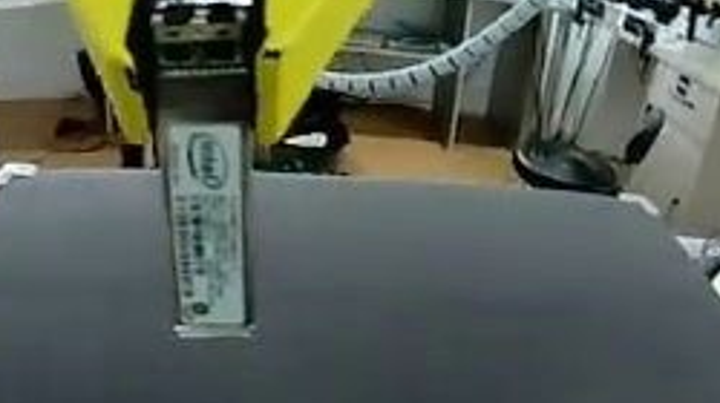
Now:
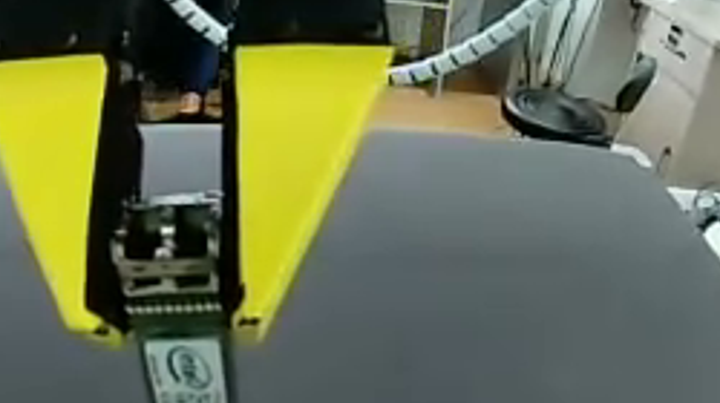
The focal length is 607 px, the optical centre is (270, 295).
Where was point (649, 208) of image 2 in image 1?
[655, 253]
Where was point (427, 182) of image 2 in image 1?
[440, 229]
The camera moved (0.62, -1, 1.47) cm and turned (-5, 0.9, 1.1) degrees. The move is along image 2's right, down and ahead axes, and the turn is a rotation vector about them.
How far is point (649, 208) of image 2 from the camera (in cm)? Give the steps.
In image 1: (655, 253)
Lens distortion: too large to triangulate
Depth by eye ≈ 48.3 cm
